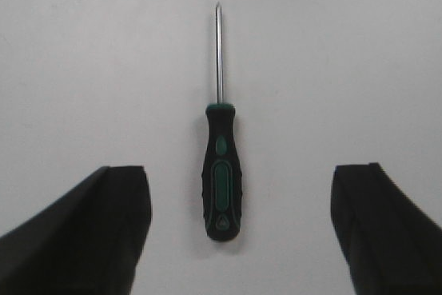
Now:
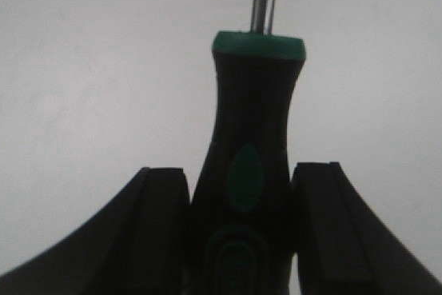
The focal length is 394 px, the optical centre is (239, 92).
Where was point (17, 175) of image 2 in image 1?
[103, 68]
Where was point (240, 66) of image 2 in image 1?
moved
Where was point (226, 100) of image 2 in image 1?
moved
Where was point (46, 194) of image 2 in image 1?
[132, 89]
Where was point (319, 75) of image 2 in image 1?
out of view
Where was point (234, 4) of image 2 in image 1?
out of view
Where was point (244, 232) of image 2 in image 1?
moved
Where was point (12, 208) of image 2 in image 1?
[99, 100]
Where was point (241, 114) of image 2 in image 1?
moved
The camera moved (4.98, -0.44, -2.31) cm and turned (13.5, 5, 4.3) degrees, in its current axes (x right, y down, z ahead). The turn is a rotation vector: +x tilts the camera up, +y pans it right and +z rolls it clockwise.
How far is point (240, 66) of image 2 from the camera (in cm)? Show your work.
In image 1: it moved, so can't triangulate
Estimated depth ≈ 9.7 cm
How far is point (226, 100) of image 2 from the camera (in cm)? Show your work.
In image 1: it moved, so can't triangulate
Estimated depth ≈ 10.0 cm
